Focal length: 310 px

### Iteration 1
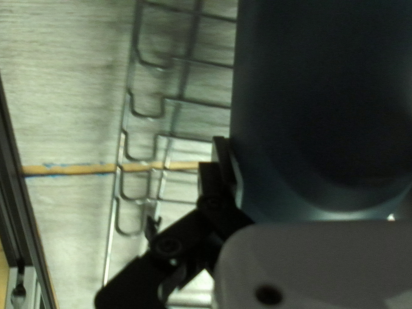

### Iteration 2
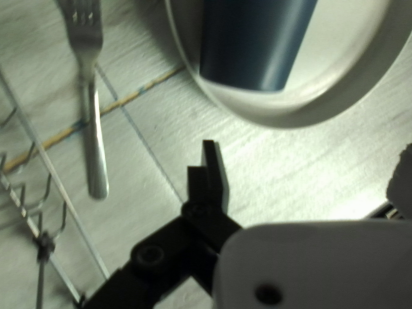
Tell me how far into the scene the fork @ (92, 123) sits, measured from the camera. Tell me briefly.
It's about 23.3 cm away.

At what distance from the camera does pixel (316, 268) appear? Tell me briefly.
7.1 cm from the camera.

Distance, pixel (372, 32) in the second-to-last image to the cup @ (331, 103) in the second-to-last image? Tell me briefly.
Estimated: 2.2 cm.

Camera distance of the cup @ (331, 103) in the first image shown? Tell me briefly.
Estimated at 10.2 cm.

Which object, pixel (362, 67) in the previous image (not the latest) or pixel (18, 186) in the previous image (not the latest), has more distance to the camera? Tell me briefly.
The farther one is pixel (18, 186) in the previous image (not the latest).

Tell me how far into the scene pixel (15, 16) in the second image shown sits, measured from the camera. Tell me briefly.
Looks like 19.0 cm.

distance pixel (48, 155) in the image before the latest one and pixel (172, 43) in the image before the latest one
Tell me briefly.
Close to 11.6 cm.

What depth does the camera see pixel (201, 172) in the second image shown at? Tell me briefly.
Its depth is about 13.1 cm.

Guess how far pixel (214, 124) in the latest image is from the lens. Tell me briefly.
Its depth is about 27.7 cm.

